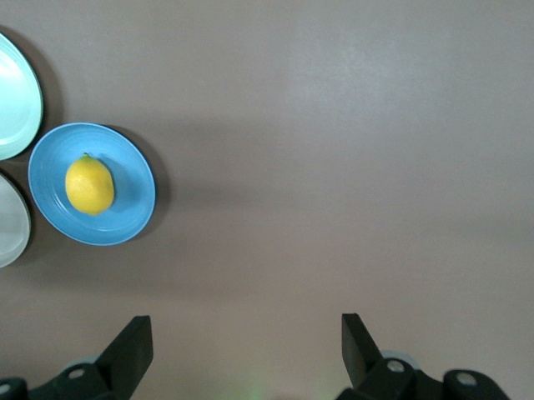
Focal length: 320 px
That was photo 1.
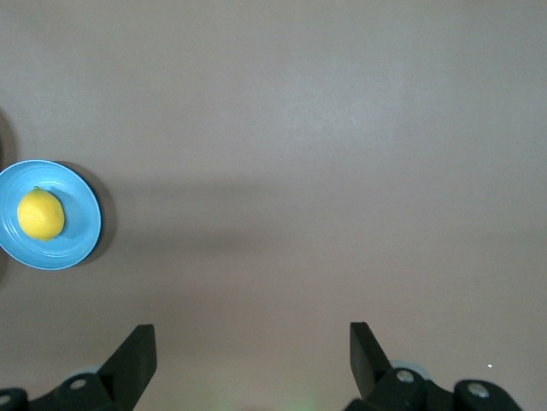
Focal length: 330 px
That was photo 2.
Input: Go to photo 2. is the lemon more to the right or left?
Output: Left
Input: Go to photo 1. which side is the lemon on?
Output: Left
